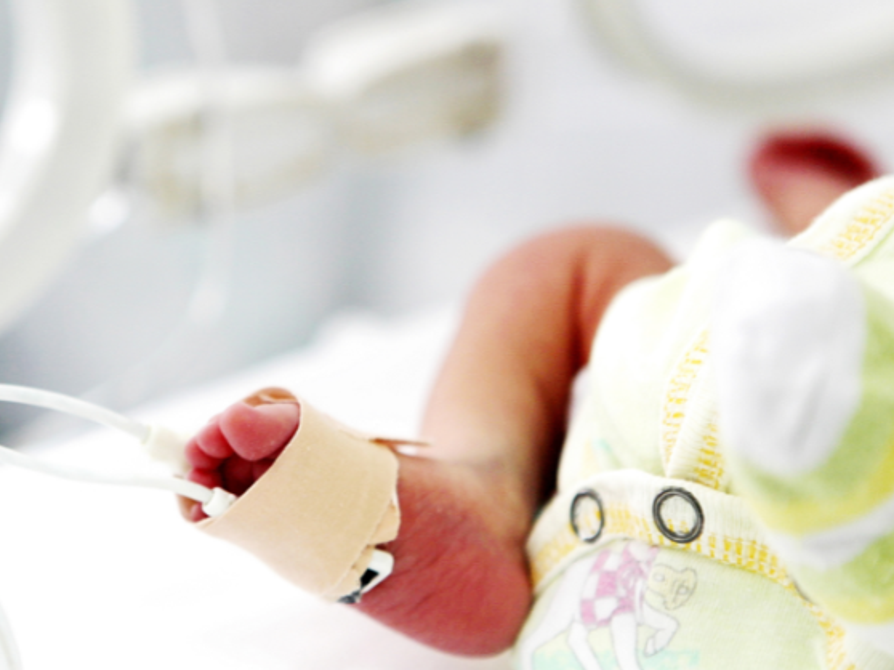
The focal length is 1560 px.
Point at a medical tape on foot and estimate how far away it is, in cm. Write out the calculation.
Location: (316, 504)
Endpoints: (284, 577), (350, 428)
Apparent span = sqrt((350 - 284)**2 + (577 - 428)**2) = 163 px
Actual span ~ 3.1 cm
Distance = focal length * actual span / apparent span = 1560 * 3.1 / 163 = 29.7 cm
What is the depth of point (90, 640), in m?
0.352
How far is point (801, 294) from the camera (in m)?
0.231
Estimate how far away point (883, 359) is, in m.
0.233
